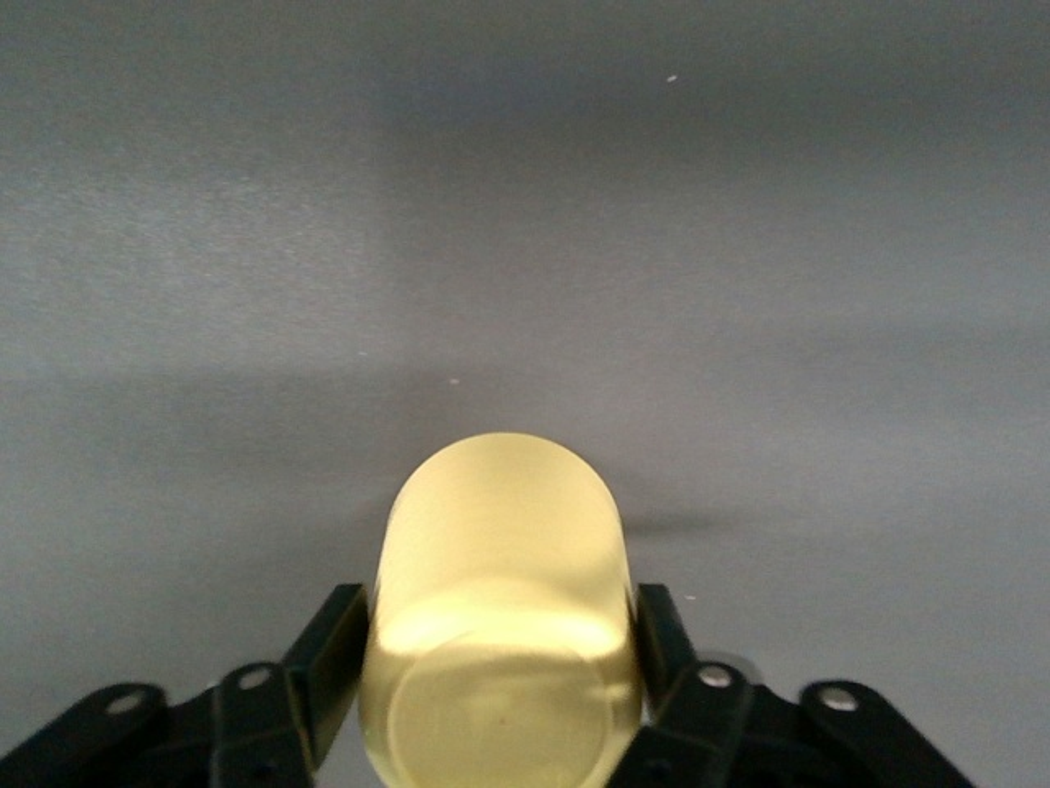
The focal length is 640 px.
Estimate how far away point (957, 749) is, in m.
0.220
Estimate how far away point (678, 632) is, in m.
0.130
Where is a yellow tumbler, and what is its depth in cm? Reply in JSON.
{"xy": [501, 682], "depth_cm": 11.9}
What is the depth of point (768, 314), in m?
0.193
